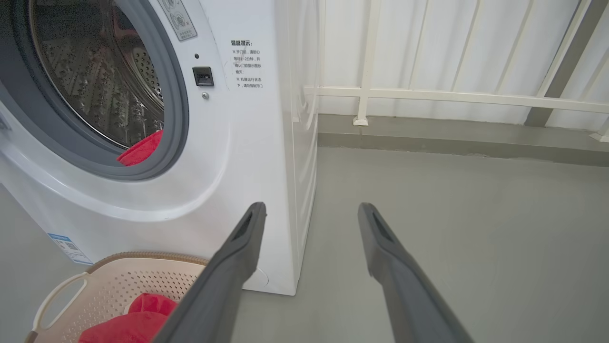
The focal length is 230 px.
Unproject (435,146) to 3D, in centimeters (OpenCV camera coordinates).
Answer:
(61.8, -20.7, 108.2)

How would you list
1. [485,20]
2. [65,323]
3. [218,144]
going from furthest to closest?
[485,20], [65,323], [218,144]

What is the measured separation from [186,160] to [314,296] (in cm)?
40.7

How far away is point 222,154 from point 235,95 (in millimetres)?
95

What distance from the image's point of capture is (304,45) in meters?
0.379

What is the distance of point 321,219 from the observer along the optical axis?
0.759 metres

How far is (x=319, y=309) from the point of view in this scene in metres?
0.526

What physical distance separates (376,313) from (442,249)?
288mm

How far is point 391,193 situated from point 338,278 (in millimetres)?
423

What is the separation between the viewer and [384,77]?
3.930ft

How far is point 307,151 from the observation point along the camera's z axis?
53.0 cm

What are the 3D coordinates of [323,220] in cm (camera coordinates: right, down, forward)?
(6.5, 9.5, 75.5)

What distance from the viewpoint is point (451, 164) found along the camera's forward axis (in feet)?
3.360

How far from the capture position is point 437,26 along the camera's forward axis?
1042mm

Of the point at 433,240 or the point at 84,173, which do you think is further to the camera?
the point at 433,240

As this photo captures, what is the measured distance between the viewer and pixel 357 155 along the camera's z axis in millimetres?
1101

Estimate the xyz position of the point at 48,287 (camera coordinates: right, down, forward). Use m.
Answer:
(-0.658, 0.250, 0.578)

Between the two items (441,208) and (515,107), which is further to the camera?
(515,107)

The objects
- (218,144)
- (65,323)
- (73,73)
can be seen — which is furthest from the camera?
(73,73)

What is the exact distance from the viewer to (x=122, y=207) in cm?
45.3

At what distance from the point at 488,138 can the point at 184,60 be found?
1.272 metres

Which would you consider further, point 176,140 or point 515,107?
point 515,107

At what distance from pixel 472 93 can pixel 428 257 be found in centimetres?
89.1
